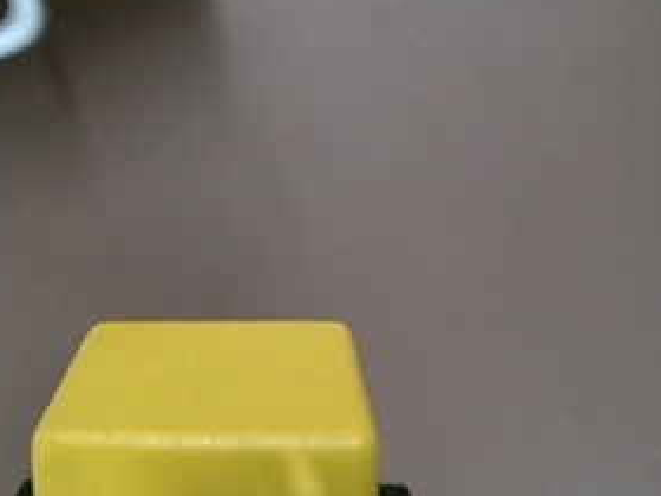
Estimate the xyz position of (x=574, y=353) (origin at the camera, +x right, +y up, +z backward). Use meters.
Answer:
(0.136, -0.058, -0.523)

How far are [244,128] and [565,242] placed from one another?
0.189 meters

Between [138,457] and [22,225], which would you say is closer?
[138,457]

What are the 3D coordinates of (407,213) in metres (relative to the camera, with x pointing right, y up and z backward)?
(0.042, 0.020, -0.511)

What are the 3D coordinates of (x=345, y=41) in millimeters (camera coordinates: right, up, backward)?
(8, 114, -499)

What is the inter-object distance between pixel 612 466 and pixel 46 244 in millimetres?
344

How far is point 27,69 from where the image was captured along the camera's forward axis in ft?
1.631

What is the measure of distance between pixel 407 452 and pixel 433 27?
0.239 meters

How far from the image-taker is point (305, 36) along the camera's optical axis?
498 millimetres

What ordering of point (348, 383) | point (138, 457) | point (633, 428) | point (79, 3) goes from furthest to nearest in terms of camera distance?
point (633, 428), point (79, 3), point (348, 383), point (138, 457)

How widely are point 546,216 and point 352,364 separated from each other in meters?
0.373

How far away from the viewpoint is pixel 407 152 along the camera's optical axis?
0.507m

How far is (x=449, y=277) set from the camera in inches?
20.32

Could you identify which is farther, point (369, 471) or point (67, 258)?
point (67, 258)

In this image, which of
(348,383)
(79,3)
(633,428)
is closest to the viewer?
(348,383)

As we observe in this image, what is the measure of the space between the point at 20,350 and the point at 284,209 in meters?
0.172

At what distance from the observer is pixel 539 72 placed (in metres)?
0.503

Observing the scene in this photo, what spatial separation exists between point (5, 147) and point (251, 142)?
0.454 ft

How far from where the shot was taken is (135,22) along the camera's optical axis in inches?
19.50

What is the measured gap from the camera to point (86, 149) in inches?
19.81

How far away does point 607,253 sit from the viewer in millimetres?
516

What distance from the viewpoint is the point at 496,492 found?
53.1cm

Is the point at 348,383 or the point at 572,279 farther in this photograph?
the point at 572,279
